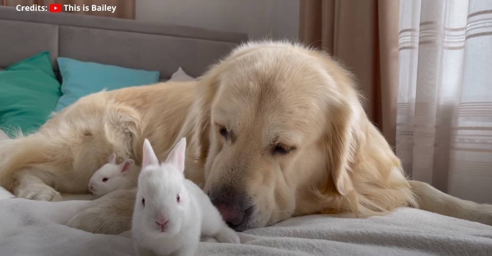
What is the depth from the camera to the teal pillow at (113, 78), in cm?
205.5
